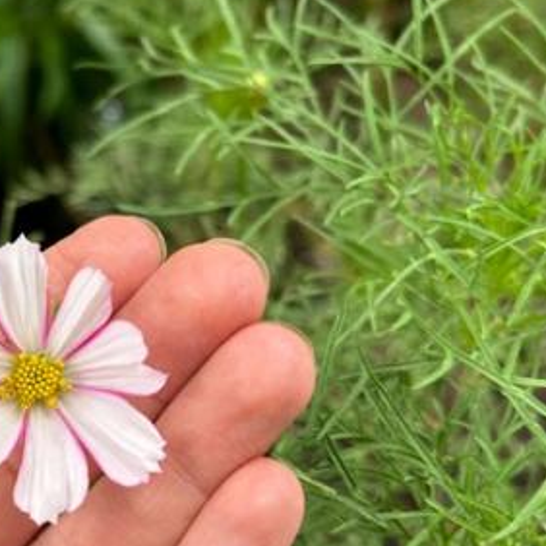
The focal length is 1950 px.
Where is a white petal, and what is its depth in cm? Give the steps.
Position in the image: (51, 469)
Opposite edges: (49, 409), (49, 521)
Apparent size = 521 − 409 = 112 px
True size ≈ 1.6 cm
Depth = focal length × true size ÷ apparent size = 1950 × 1.6 ÷ 112 = 27.9 cm
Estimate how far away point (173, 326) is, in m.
0.280
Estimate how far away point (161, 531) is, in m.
0.278
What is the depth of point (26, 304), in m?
0.280
